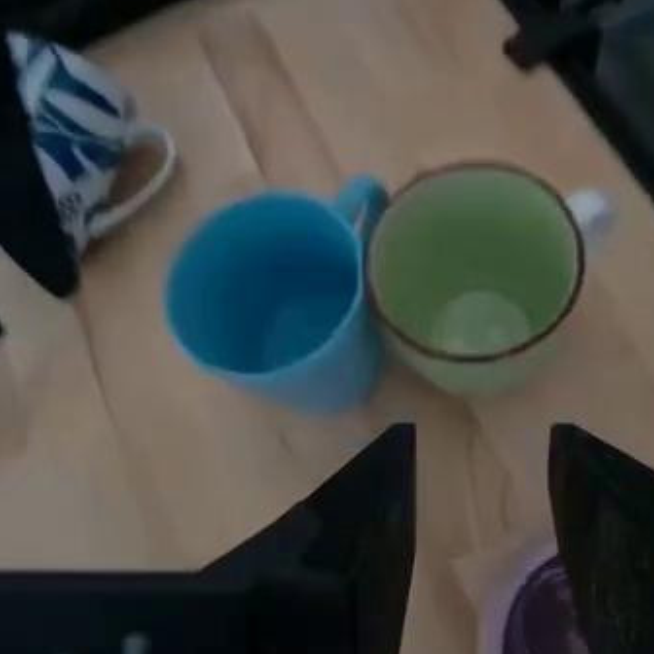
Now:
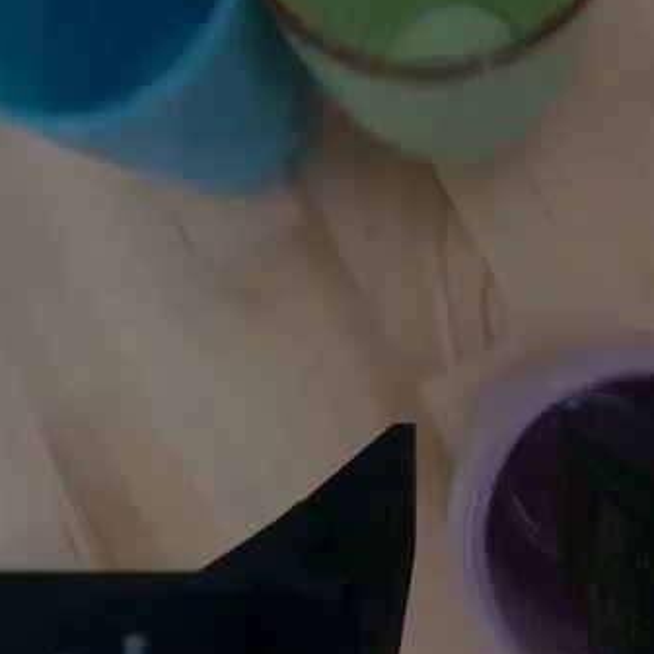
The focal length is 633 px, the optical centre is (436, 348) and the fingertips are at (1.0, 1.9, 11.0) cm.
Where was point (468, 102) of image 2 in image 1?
[495, 370]
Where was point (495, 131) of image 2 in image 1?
[511, 380]
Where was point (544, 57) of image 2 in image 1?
[544, 343]
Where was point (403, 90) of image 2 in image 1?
[456, 365]
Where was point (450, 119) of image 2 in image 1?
[482, 375]
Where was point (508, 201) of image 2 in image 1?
[520, 423]
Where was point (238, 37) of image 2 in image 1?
[354, 333]
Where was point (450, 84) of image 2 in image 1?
[486, 363]
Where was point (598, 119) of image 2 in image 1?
[584, 366]
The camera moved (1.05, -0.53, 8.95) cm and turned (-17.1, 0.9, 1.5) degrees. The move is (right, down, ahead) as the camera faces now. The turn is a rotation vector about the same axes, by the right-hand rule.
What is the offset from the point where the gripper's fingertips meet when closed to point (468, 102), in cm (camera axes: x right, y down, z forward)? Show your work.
Same point in image 1: (495, 370)
Lens distortion: small
With the camera's turn undone = (495, 370) rotated by (17.1, -0.9, -1.5) degrees = (485, 176)
Shift in y = 176 − 102 = 74 px
Pixels from centre = 176 − 348 = -172 px
Depth = (focal length × move down − pixels from centre × move ahead) / shift = (633 × (-0.53) − (-172) × 8.95) / 74 = (-335.49 − (-1539.4)) / 74 = 1203.91 / 74 = 16.3 cm
Right of the camera = (x − centre x) × depth / focal length = (468 − 436) × 16.3 / 633 = 0.8 cm
Down from the camera = (y − centre y) × depth / focal length = (102 − 348) × 16.3 / 633 = -6.3 cm
Offset = (right, down, depth) − fingertips = (0.8, -6.3, 16.3) − (1.0, 1.9, 11.0) = (-0.2, -8.2, 5.3) cm
Would the fingertips close on that exact spot? no
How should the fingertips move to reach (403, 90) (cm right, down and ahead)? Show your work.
Same point in image 1: (456, 365)
Lens distortion: small
With the camera's turn undone = (456, 365) rotated by (17.1, -0.9, -1.5) degrees = (444, 171)
Shift in y = 171 − 90 = 81 px
Pixels from centre = 171 − 348 = -177 px
Depth = (focal length × move down − pixels from centre × move ahead) / shift = (633 × (-0.53) − (-177) × 8.95) / 81 = (-335.49 − (-1584.15)) / 81 = 1248.66 / 81 = 15.4 cm
Right of the camera = (x − centre x) × depth / focal length = (403 − 436) × 15.4 / 633 = -0.8 cm
Down from the camera = (y − centre y) × depth / focal length = (90 − 348) × 15.4 / 633 = -6.3 cm
Offset = (right, down, depth) − fingertips = (-0.8, -6.3, 15.4) − (1.0, 1.9, 11.0) = (-1.8, -8.2, 4.4) cm
Would the fingertips close on that exact spot? no
